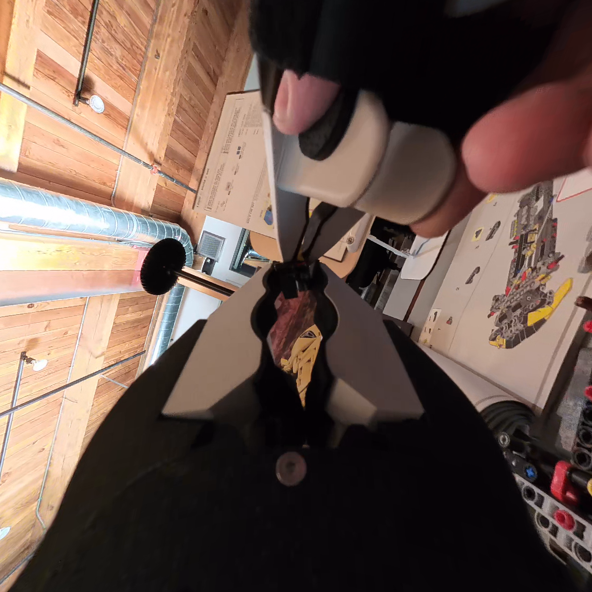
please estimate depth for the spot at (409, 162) about 7.5cm
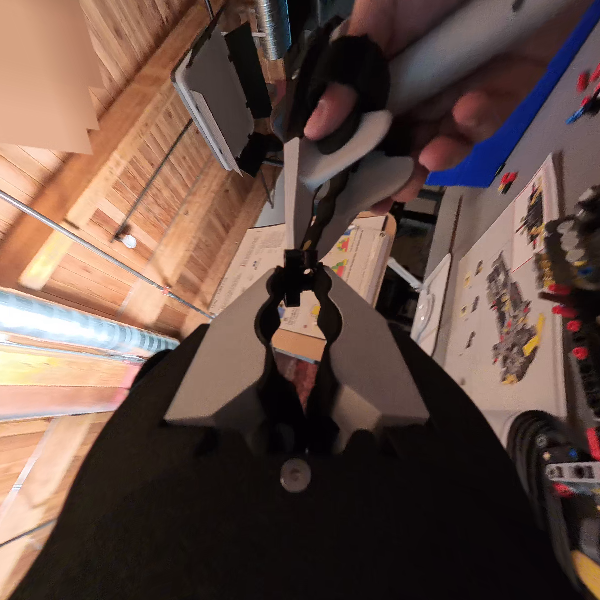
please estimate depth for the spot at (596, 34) about 24.9cm
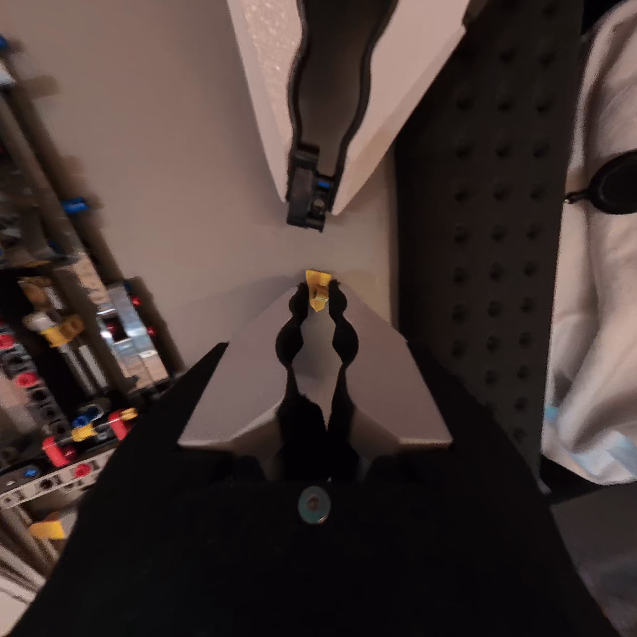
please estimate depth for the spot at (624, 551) about 28.2cm
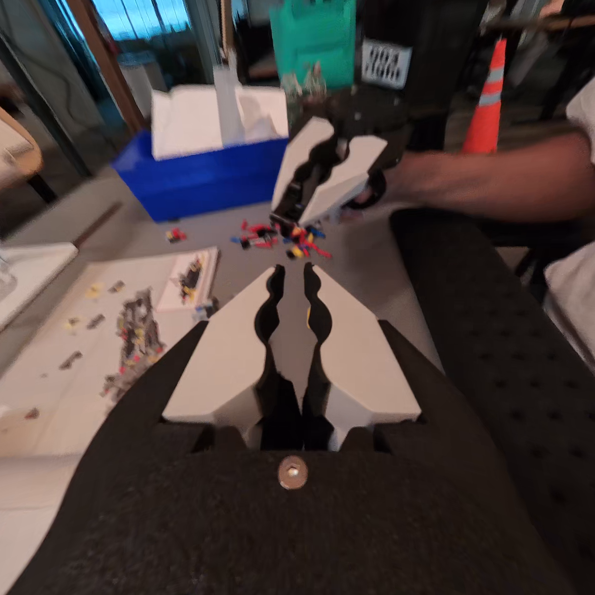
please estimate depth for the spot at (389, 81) about 21.5cm
